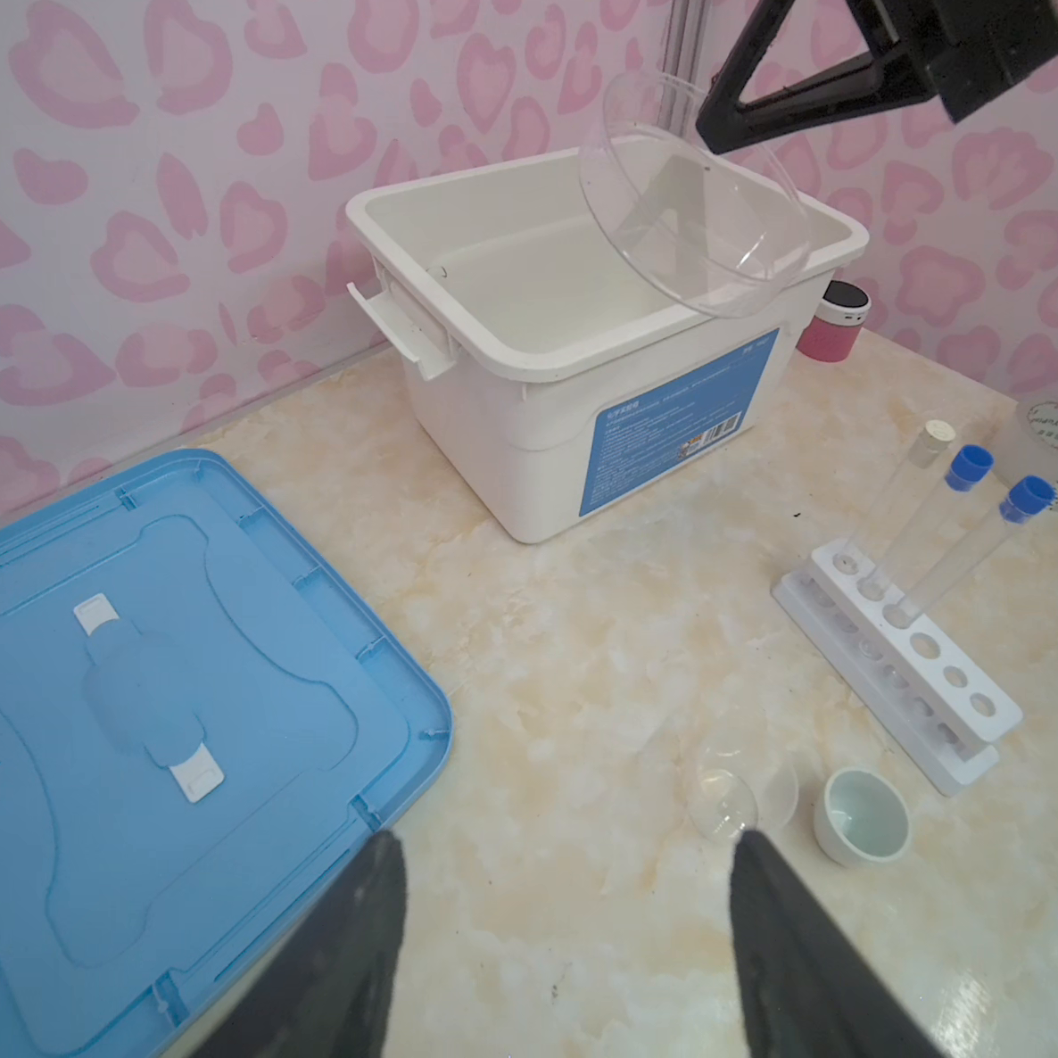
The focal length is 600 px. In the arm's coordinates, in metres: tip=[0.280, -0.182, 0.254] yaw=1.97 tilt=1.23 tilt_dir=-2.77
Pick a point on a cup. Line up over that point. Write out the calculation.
Cup: at (863, 818)
Where the gripper would land: (524, 1038)
Gap right in the picture ≈ 0.183 m
Gap up in the picture ≈ 0.084 m
Picture right, in the arm's axes = (cos(yaw), sin(yaw)) = (cos(1.97), sin(1.97)) = (-0.389, 0.921)
Picture up, in the arm's axes = (-sin(yaw), cos(yaw)) = (-0.921, -0.389)
Move = gap right × picture right + gap up × picture up = 0.183 × (-0.389, 0.921) + 0.084 × (-0.921, -0.389) = (-0.149, 0.136) m
Target = tip + move = (0.280, -0.182) + (-0.149, 0.136) = (0.131, -0.046) m
Distance to move = √((-0.149)² + 0.136²) = 0.202 m
Lined up before the move (within 0.02 m)? 0.202 ≥ 0.02, so no
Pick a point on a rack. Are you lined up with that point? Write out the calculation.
Rack: at (939, 662)
Where the gripper would land: (524, 1038)
Gap right in the picture ≈ 0.242 m
Gap up in the picture ≈ 0.156 m
Picture right, in the arm's axes = (cos(yaw), sin(yaw)) = (cos(1.97), sin(1.97)) = (-0.389, 0.921)
Picture up, in the arm's axes = (-sin(yaw), cos(yaw)) = (-0.921, -0.389)
Move = gap right × picture right + gap up × picture up = 0.242 × (-0.389, 0.921) + 0.156 × (-0.921, -0.389) = (-0.238, 0.162) m
Target = tip + move = (0.280, -0.182) + (-0.238, 0.162) = (0.042, -0.020) m
Distance to move = √((-0.238)² + 0.162²) = 0.288 m
Lined up (within 0.02 m)? 0.288 ≥ 0.02, so no
